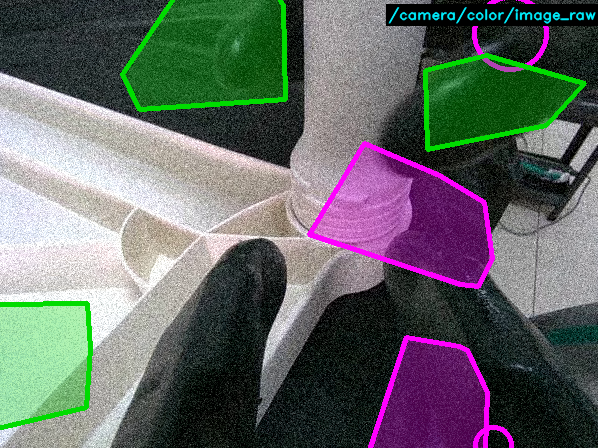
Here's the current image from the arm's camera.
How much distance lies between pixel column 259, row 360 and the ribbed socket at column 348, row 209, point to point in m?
Around 0.093 m.
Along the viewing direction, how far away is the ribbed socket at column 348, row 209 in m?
I'd say 0.154 m.
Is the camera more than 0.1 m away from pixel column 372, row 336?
Yes
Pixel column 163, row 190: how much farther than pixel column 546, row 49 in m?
About 0.157 m further away.
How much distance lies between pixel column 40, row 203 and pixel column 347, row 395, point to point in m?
0.204 m or so.
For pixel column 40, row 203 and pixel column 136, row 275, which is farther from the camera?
My answer is pixel column 40, row 203.
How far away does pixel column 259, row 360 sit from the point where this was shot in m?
Roughly 0.071 m.
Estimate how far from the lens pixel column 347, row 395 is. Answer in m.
Its depth is about 0.144 m.
